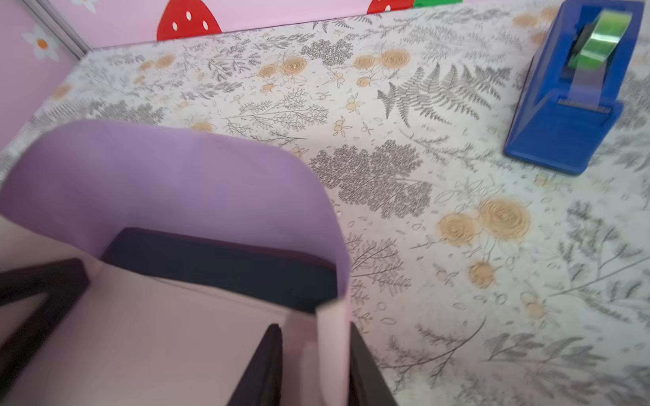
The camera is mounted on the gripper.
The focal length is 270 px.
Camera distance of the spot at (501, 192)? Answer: 255mm
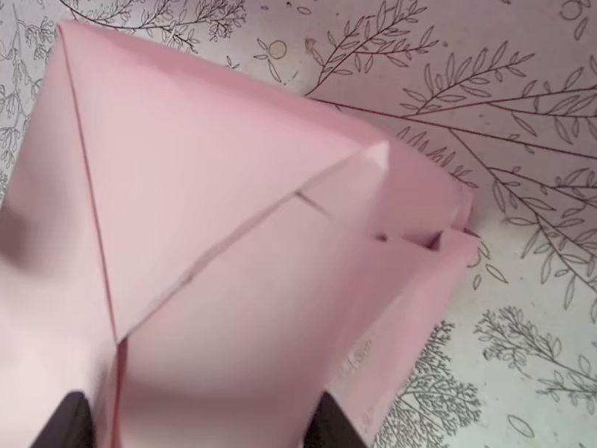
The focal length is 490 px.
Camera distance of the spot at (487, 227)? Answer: 190mm
